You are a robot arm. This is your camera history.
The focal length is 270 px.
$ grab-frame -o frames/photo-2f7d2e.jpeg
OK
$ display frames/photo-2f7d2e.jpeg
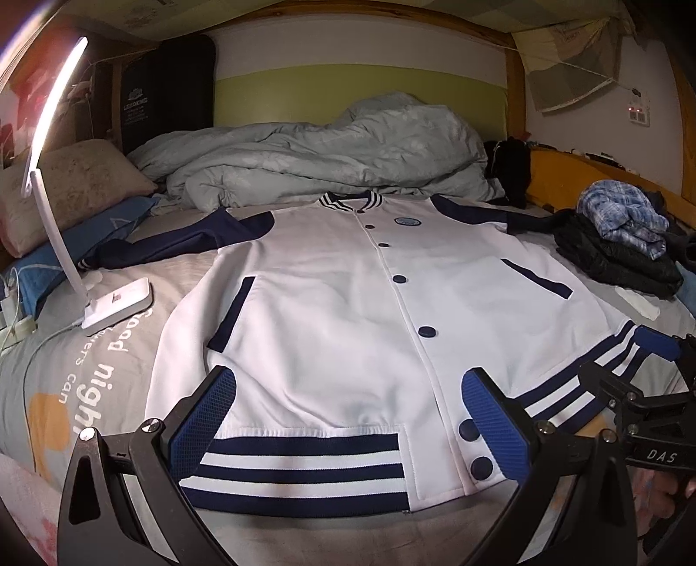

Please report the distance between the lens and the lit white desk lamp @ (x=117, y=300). Roughly 11.1 inches from the viewpoint.
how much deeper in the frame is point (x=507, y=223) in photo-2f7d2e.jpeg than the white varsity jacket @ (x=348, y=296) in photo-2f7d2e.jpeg About 6.1 inches.
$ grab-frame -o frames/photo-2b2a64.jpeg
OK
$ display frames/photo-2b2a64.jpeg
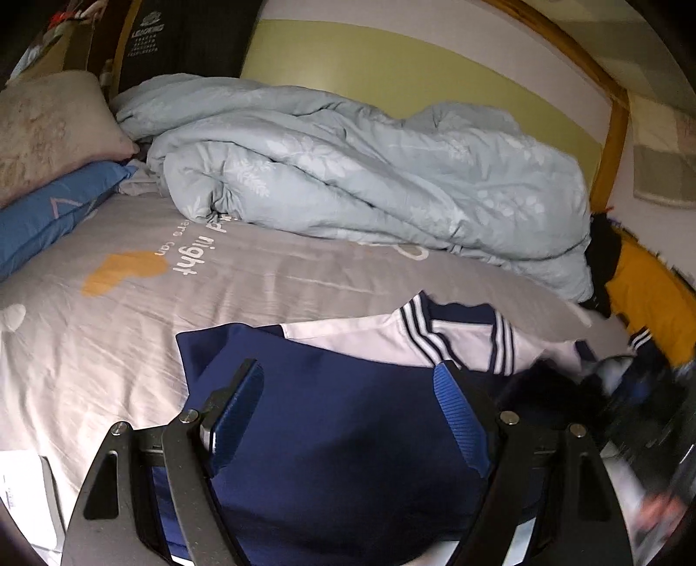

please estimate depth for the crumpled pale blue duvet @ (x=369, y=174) 16.0 inches from the camera.
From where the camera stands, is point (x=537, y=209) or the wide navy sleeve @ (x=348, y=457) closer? Looks like the wide navy sleeve @ (x=348, y=457).
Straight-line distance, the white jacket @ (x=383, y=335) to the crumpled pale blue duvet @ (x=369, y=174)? Around 10.4 inches.
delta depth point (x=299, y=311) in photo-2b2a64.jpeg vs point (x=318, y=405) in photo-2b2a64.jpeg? Around 4.0 inches, I think.
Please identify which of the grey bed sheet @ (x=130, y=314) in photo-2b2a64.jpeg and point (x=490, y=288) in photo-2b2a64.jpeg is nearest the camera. Closer: the grey bed sheet @ (x=130, y=314) in photo-2b2a64.jpeg
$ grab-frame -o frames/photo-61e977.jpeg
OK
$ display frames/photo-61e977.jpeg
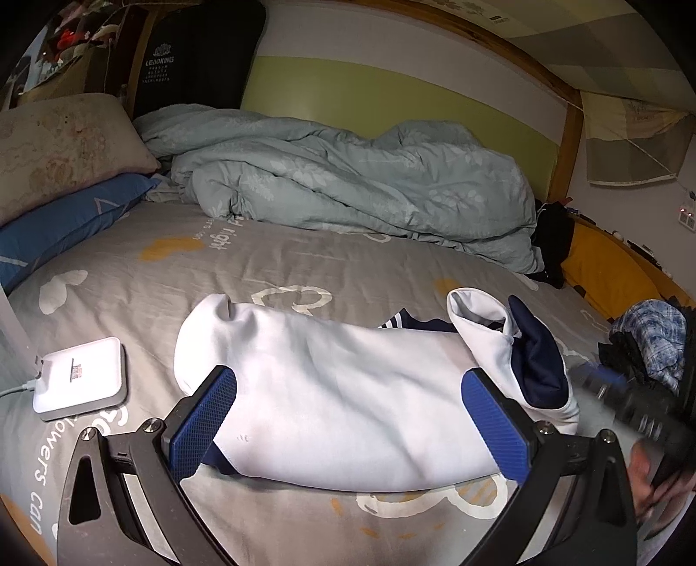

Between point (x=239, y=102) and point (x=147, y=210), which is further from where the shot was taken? Point (x=239, y=102) is more distant.
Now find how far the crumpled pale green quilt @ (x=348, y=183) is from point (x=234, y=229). About 11.1 inches, straight-line.
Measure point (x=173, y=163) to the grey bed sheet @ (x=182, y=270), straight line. I'd say 18.4 inches.
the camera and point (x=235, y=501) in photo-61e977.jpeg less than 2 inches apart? no
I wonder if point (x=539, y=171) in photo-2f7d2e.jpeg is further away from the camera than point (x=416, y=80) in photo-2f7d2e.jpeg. no
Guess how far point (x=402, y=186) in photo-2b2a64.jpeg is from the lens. I'd estimate 16.7 inches.
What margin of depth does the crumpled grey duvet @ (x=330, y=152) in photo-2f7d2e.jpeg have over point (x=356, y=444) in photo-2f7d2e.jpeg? It's 24.6 inches deeper.
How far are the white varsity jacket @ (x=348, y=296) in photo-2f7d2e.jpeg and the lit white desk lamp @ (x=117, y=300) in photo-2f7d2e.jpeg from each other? approx 13.2 inches
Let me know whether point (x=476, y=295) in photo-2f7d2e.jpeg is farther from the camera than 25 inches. no
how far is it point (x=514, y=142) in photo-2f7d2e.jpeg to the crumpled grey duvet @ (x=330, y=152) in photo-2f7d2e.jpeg It comes to 31.5 inches.
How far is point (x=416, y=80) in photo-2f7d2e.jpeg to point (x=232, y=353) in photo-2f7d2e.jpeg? I get 51.0 inches.
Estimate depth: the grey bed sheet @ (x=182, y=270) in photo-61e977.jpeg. I'd say 14.9 inches.
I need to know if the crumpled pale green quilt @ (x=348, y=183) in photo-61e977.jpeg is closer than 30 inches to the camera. yes
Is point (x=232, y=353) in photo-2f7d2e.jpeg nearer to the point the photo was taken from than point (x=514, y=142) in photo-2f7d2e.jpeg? yes
